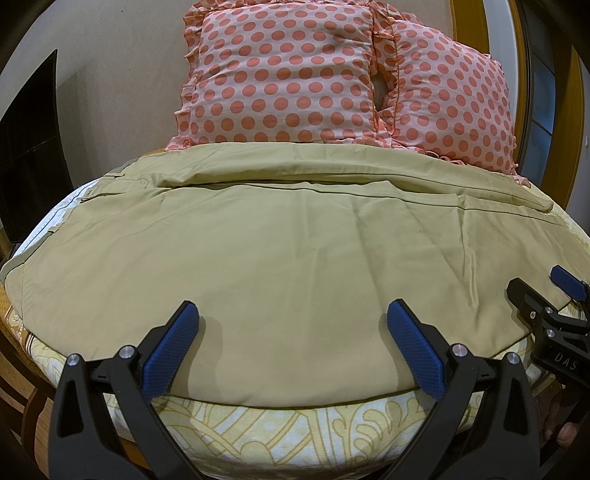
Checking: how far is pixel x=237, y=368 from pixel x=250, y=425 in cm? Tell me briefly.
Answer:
Looks like 2.7 centimetres.
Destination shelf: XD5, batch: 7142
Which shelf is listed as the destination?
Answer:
XD5
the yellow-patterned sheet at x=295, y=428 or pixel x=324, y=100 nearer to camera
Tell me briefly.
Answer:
Closer: the yellow-patterned sheet at x=295, y=428
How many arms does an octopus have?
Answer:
Eight
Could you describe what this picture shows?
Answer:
Black grippers with blue pads are near a khaki cloth spread over a yellow-and-white patterned cover, with two polka-dot ruffled cushions behind it.
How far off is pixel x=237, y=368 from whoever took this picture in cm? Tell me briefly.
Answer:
I'd say 8.9 centimetres.
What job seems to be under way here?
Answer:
Probably spreading or folding a cloth.
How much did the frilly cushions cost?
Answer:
The photo can't tell me that.
